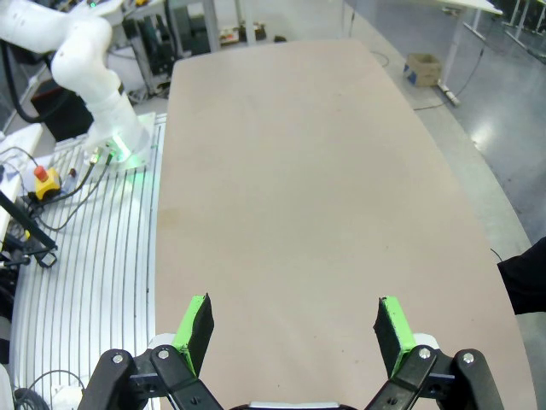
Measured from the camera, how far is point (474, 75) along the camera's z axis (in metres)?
2.27

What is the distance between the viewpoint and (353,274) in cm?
46.5

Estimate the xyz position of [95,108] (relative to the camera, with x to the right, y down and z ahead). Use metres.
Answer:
(-0.482, -0.289, 0.702)

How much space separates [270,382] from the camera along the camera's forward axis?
387 mm

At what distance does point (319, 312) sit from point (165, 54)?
267.3 cm

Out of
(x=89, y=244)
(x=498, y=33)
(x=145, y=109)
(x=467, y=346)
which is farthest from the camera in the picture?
(x=498, y=33)

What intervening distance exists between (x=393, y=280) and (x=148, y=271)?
504mm

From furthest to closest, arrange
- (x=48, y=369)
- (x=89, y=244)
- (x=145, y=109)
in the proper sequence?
1. (x=145, y=109)
2. (x=89, y=244)
3. (x=48, y=369)

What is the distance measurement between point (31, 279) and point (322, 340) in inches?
30.06

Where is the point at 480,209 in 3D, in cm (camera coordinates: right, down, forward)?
(119.8, -3.5, 149.5)

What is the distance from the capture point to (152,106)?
7.346 feet

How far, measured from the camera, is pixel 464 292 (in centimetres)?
42.6

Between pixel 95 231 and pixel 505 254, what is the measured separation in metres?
1.86

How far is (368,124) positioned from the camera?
2.117 ft

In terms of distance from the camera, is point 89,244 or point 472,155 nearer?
point 89,244

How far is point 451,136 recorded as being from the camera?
71.64 inches

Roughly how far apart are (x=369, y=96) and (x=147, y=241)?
64.7 cm

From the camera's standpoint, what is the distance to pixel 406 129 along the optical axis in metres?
0.63

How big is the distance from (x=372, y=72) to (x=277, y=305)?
0.68 meters

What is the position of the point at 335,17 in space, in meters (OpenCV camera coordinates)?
(0.718, -2.273, 2.974)

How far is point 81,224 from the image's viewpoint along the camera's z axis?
727mm

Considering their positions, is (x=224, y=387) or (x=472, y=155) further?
(x=472, y=155)

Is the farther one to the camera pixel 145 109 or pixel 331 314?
pixel 145 109
